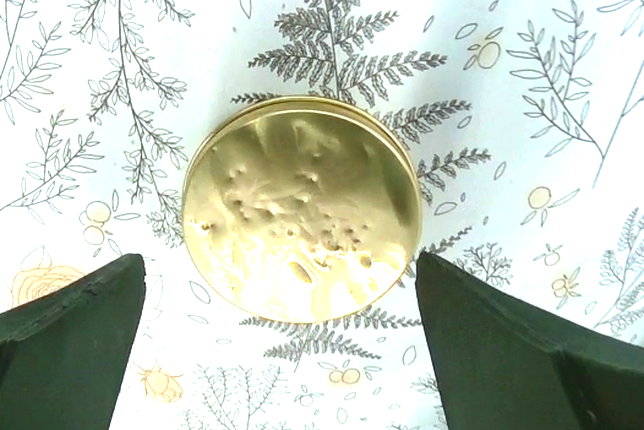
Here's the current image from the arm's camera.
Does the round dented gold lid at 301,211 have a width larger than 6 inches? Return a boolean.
false
